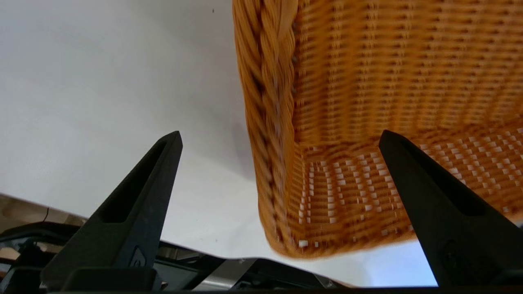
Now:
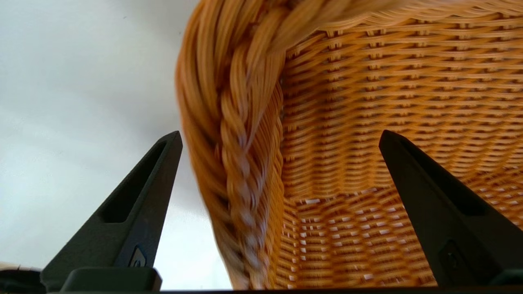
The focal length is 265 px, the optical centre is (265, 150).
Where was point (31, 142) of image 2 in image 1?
[78, 87]
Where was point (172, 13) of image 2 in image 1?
out of view
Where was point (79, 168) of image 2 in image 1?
[115, 114]
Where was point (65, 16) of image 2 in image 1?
out of view
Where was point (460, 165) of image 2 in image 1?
[449, 120]
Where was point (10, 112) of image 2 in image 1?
[64, 59]
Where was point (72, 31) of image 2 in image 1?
out of view
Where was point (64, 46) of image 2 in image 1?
out of view
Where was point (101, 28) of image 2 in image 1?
out of view
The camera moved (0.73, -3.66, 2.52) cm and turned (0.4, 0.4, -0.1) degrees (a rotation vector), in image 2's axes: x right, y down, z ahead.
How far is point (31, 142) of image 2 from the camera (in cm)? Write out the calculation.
Same point in image 1: (78, 87)
Lens distortion: small
Without the rotation = (78, 87) rotated by (-0.4, -0.4, 0.1) degrees = (76, 88)
Disparity in y = 88 - 142 = -54 px
Pixels from centre = 88 - 150 = -62 px
Depth = (focal length * move down - pixels from centre * move ahead) / disparity = (265 * (-3.66) - (-62) * 2.52) / (-54) = (-969.9 - (-156.24)) / (-54) = -813.66 / (-54) = 15.1 cm
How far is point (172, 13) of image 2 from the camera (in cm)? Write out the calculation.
Same point in image 1: out of view, so can't triangulate
Depth by eye ≈ 12.2 cm
